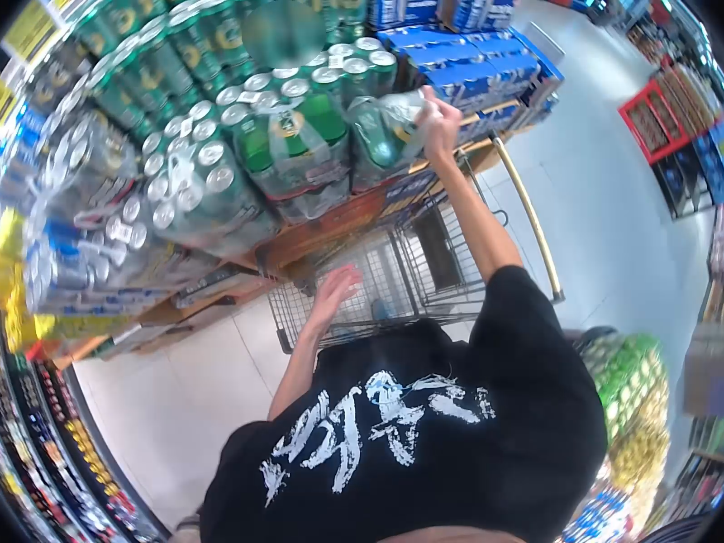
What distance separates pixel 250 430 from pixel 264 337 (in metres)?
1.143

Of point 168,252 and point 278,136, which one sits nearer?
point 278,136

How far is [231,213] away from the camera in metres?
0.489

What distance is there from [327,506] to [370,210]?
2.960 feet

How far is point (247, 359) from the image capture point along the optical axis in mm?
1348

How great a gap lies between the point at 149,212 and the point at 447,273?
86.6 cm

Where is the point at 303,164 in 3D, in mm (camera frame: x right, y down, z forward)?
(-103, -188, 453)

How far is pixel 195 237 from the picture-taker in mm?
496

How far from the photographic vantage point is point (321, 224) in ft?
3.035

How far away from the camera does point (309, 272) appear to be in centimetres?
121.1

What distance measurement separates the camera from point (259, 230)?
2.113 feet

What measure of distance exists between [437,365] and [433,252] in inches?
20.72

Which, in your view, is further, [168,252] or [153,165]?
[168,252]

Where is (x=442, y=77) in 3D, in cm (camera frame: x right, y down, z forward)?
(17.0, -40.7, 46.0)

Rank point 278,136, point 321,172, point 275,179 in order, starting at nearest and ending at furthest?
point 278,136 → point 275,179 → point 321,172

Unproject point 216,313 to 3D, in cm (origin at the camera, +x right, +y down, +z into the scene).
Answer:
(-78.6, 22.8, 133.9)

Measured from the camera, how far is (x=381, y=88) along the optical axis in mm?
525

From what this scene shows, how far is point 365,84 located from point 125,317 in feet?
3.144

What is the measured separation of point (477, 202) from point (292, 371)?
0.428 m

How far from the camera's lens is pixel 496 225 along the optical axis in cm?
39.2

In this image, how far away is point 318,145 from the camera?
1.406ft

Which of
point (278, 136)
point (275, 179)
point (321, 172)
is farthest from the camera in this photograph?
point (321, 172)

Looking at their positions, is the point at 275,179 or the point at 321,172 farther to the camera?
the point at 321,172
